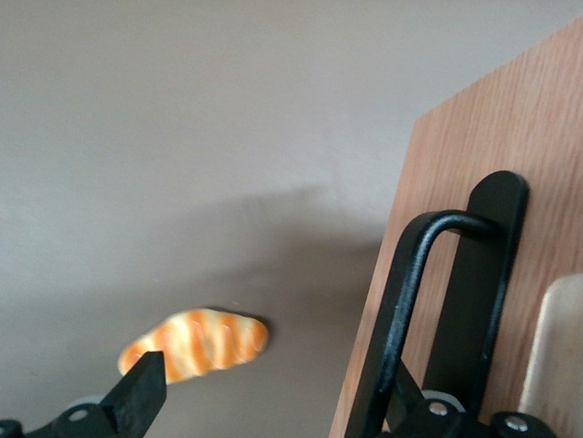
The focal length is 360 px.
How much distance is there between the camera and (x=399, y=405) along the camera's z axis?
0.370ft

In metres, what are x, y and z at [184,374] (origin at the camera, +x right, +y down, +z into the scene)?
(-0.098, 0.141, 0.322)

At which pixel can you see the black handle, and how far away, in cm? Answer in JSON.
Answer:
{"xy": [402, 320], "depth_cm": 11.6}

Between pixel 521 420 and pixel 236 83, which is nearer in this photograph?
pixel 521 420

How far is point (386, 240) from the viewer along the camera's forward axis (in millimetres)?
239

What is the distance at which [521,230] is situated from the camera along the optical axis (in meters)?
0.14

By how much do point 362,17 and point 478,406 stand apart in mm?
400

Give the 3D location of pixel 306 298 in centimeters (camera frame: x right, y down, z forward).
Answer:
(1.6, 8.4, 37.4)

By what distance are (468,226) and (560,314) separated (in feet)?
0.14

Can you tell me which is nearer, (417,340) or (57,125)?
(417,340)

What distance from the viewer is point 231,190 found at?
0.36 metres

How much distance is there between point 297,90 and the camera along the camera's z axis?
38.2 cm

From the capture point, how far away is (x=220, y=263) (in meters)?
0.36

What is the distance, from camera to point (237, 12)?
0.38 m

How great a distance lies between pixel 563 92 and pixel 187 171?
0.30m

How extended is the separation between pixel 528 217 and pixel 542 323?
4.4 cm

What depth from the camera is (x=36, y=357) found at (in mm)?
324

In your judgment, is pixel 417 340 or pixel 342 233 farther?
pixel 342 233
